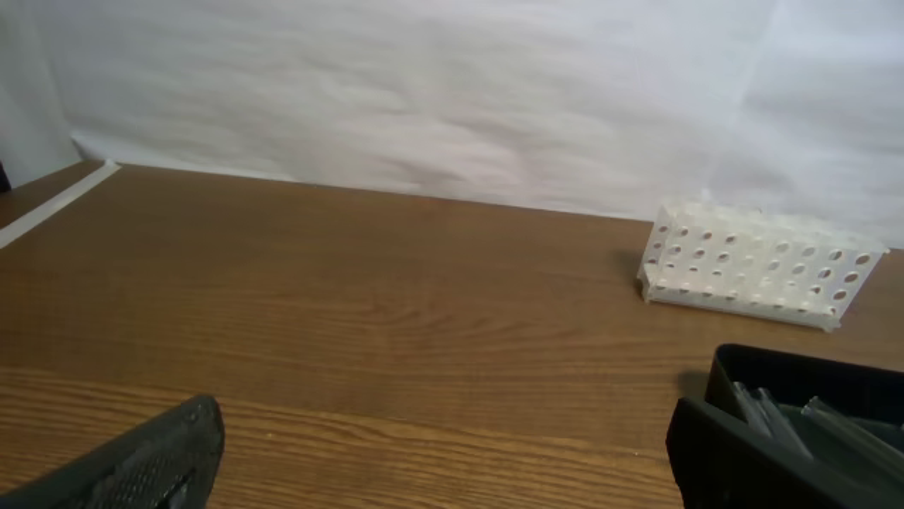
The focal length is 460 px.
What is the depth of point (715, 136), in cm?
56.5
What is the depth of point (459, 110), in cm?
58.3
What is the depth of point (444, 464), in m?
0.285
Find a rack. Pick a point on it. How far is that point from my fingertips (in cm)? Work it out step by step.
Where the fingertips would meet: at (443, 425), depth ≈ 9.6 cm
Rack: at (754, 262), depth ≈ 43.7 cm
Ahead = object depth − fingertip depth = 43.7 − 9.6 = 34.1 cm
Right of the fingertips ≈ 30.1 cm
Down from the fingertips ≈ -3.0 cm
Straight-line distance = √(ahead² + right² + down²) = √(34.1² + 30.1² + (-3.0)²) = 45.6 cm
